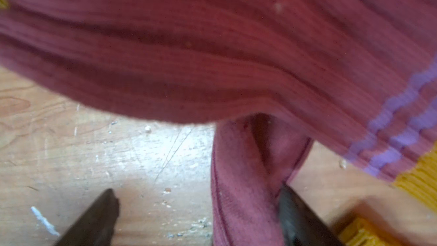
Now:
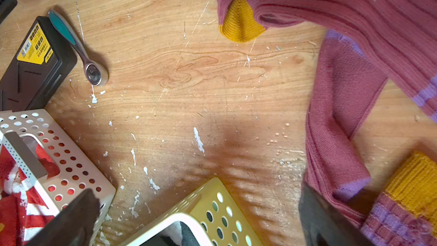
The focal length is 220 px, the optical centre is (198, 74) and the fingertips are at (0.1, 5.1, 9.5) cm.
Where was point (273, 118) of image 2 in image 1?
[145, 183]
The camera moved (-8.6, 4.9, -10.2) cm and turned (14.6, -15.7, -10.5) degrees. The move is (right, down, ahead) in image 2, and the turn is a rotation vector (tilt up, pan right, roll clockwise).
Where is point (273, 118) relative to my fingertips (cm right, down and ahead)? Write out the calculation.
Same point in image 1: (145, 183)
Lens distortion: small
With the camera's turn undone = (145, 183) rotated by (-14.6, 15.7, 10.5) degrees = (176, 249)
Disparity in y = 249 - 118 = 131 px
Pixels from centre = 249 - 74 = 175 px
Depth = (focal length * move down - pixels from centre * move ahead) / disparity = (220 * 4.9 - 175 * (-10.2)) / 131 = (1078 - (-1785)) / 131 = 2863 / 131 = 21.9 cm
Right of the camera ~ 7.3 cm
Down from the camera ~ 4.1 cm
Offset = (right, down, depth) - fingertips = (7.3, 4.1, 21.9) - (0.1, 5.1, 9.5) = (7.2, -1.0, 12.4) cm
If I closed now, would that point be between the fingertips? no
